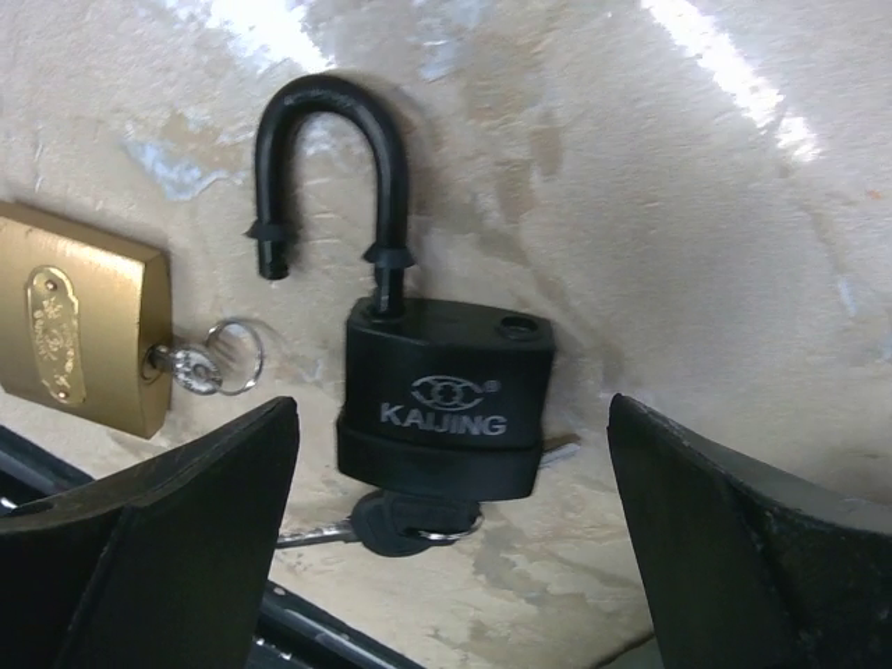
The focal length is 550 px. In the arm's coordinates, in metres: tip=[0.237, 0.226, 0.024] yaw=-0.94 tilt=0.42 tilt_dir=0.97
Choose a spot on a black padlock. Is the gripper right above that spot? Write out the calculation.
Black padlock: at (448, 377)
Where the gripper would land: (451, 408)
Offset right in the image ≈ 0.001 m
Offset up in the image ≈ 0.017 m
Image right, in the arm's axes = (cos(yaw), sin(yaw)) = (cos(-0.94), sin(-0.94)) = (0.590, -0.808)
Image up, in the arm's axes = (-sin(yaw), cos(yaw)) = (0.808, 0.590)
Move = offset right × image right + offset up × image up = 0.001 × (0.590, -0.808) + 0.017 × (0.808, 0.590) = (0.014, 0.009) m
Target = tip + move = (0.237, 0.226) + (0.014, 0.009) = (0.251, 0.235) m
Distance to move = √(0.014² + 0.009²) = 0.017 m
Lined up (within 0.02 m)? 0.017 < 0.02, so yes
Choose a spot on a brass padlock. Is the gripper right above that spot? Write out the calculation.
Brass padlock: at (88, 351)
Where the gripper would land: (451, 408)
Offset right in the image ≈ -0.108 m
Offset up in the image ≈ 0.010 m
Image right, in the arm's axes = (cos(yaw), sin(yaw)) = (cos(-0.94), sin(-0.94)) = (0.590, -0.808)
Image up, in the arm's axes = (-sin(yaw), cos(yaw)) = (0.808, 0.590)
Move = offset right × image right + offset up × image up = -0.108 × (0.590, -0.808) + 0.010 × (0.808, 0.590) = (-0.056, 0.093) m
Target = tip + move = (0.237, 0.226) + (-0.056, 0.093) = (0.181, 0.319) m
Distance to move = √((-0.056)² + 0.093²) = 0.109 m
Lined up (within 0.02 m)? 0.109 ≥ 0.02, so no
